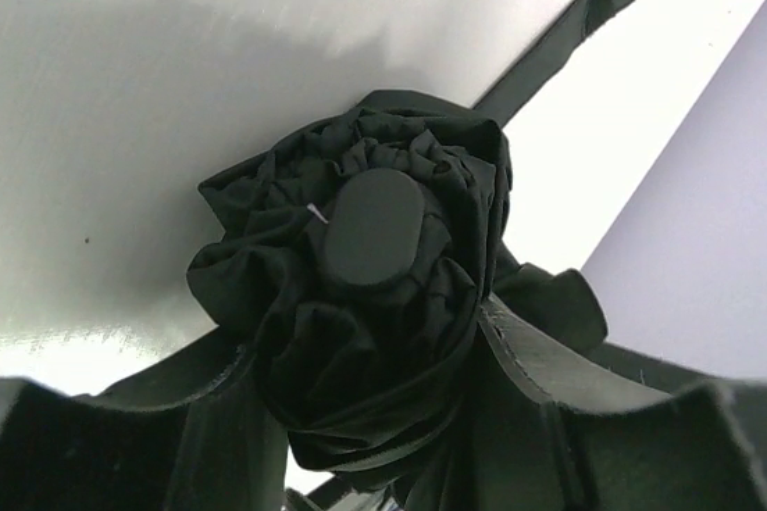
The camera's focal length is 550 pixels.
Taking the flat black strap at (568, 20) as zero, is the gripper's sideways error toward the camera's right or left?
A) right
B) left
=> B
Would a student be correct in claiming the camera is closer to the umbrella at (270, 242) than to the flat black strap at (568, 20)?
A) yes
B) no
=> A
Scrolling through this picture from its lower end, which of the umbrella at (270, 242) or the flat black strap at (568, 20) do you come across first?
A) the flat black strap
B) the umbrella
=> B
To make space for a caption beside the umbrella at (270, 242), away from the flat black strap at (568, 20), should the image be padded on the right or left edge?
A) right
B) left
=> B
